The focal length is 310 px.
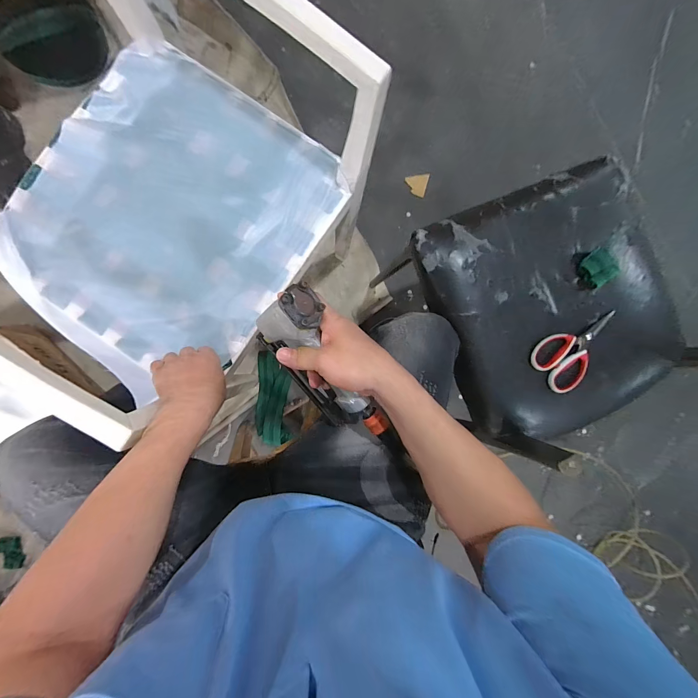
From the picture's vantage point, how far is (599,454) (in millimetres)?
1059

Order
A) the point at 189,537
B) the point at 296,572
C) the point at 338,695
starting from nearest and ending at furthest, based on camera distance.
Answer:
the point at 338,695, the point at 296,572, the point at 189,537

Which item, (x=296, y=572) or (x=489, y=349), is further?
(x=489, y=349)

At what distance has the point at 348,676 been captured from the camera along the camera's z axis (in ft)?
0.63

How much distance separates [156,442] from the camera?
13.89 inches

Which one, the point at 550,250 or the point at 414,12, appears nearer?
the point at 550,250

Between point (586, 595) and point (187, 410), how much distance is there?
0.43 m

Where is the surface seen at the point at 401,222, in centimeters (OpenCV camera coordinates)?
(17.3, -41.8, 103.3)

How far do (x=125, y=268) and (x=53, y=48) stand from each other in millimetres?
985

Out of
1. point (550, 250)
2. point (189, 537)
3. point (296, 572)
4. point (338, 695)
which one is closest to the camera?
point (338, 695)

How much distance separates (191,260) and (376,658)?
0.58 meters

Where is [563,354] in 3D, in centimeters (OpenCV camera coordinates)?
(39.0, 0.9, 56.7)

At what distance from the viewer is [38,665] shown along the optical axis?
0.22 meters

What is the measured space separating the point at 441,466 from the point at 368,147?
481 millimetres

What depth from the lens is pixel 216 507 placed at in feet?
1.45

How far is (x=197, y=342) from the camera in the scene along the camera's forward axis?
55.1 cm

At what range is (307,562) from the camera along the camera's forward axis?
29.5 cm

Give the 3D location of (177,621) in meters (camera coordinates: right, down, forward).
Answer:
(-0.127, 0.201, 0.231)

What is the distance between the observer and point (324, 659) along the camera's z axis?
8.02 inches

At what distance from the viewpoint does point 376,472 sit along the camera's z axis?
42.0 cm

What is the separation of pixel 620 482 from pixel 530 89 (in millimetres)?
1318

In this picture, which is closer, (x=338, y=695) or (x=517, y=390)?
(x=338, y=695)

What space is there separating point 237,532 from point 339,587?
0.442 feet
